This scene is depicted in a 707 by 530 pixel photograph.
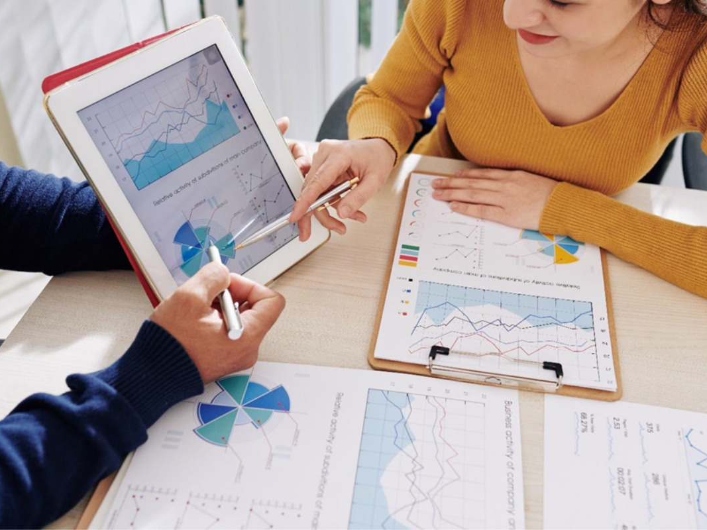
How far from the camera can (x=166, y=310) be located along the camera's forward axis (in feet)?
2.16

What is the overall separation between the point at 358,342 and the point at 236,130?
30 cm

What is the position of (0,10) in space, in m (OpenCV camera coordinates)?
(-0.74, -0.54, 1.33)

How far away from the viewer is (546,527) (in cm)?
58

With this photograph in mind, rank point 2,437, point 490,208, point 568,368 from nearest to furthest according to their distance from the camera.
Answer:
point 2,437 → point 568,368 → point 490,208

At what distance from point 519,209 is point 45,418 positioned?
2.13ft

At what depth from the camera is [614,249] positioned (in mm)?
854

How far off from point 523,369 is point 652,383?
0.15 meters

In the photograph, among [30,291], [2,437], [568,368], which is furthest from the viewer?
[30,291]

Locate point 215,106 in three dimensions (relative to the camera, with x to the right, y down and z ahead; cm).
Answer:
(-17, -19, 76)

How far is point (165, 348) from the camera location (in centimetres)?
65

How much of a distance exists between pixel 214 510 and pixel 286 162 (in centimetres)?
44

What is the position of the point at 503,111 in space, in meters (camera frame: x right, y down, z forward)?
(0.24, -0.24, 0.97)

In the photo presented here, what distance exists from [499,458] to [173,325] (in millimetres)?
364

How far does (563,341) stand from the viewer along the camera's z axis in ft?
2.44

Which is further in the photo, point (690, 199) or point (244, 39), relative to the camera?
point (244, 39)

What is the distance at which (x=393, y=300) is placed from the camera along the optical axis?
0.79 meters

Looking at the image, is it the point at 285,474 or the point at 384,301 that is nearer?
the point at 285,474

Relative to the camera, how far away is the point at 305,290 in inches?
31.8

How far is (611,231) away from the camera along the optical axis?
859mm

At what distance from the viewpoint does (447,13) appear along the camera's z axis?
92 centimetres

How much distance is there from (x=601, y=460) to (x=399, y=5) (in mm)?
1340

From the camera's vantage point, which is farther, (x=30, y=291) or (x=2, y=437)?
(x=30, y=291)
